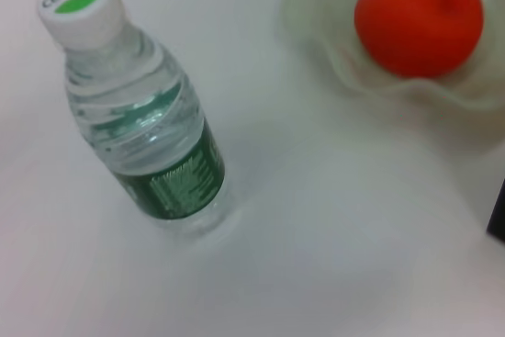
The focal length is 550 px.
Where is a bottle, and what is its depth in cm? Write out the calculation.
Pixel: (136, 107)
Endpoints: (80, 130), (187, 77)
Size in the image = √((187 - 80)² + (130 - 77)²) = 119 px
True size ≈ 5.6 cm
Distance from the camera = focal length · true size / size in the image = 550 · 5.6 / 119 = 25.9 cm
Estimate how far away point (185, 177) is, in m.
0.29
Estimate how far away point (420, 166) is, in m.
0.35
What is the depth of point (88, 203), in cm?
36.9
